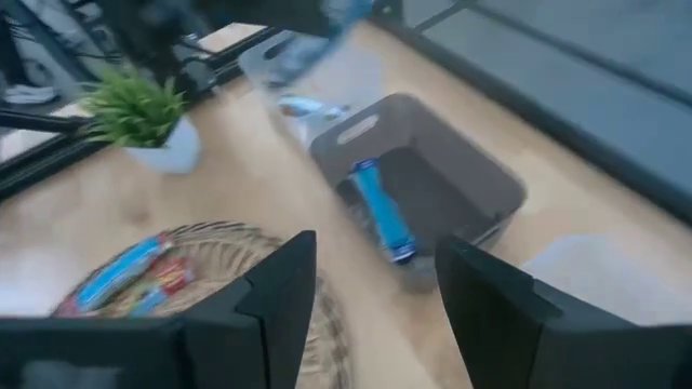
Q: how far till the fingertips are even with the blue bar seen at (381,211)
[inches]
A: About 10.4 in.
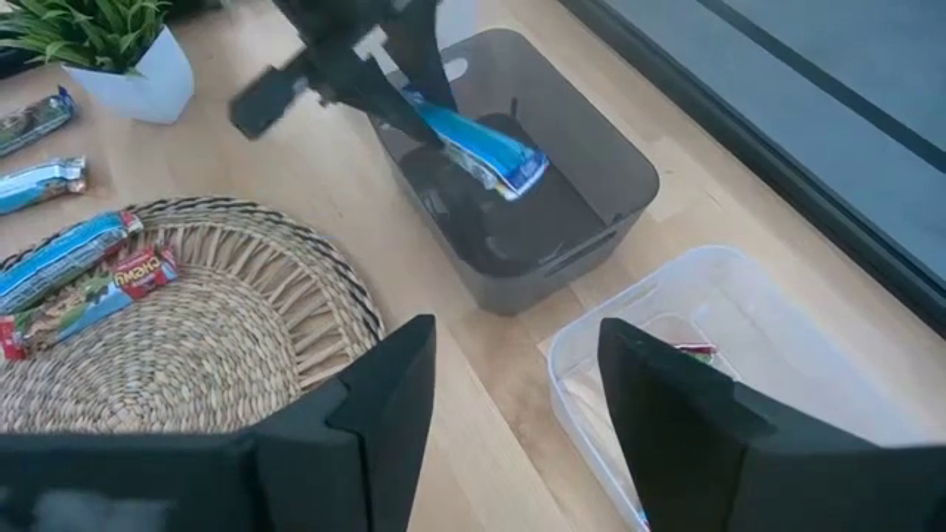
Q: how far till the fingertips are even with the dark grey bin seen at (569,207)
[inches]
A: About 11.4 in.
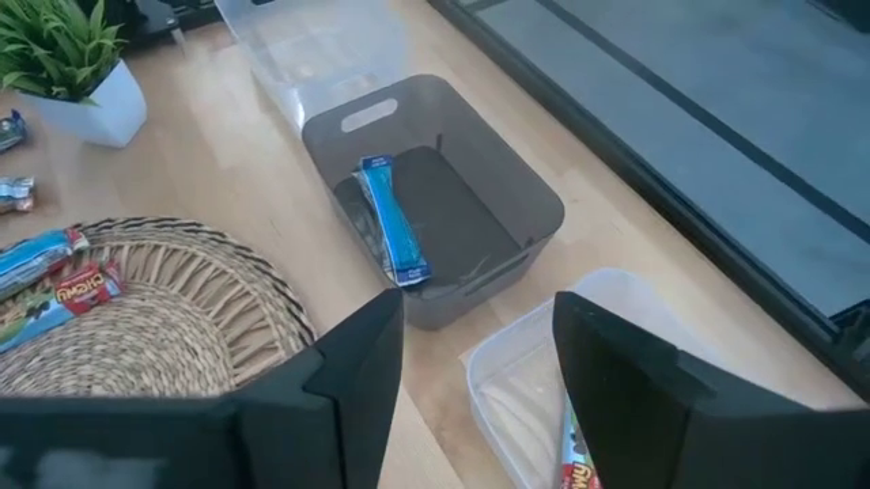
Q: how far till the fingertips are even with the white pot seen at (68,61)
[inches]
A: About 11.9 in.
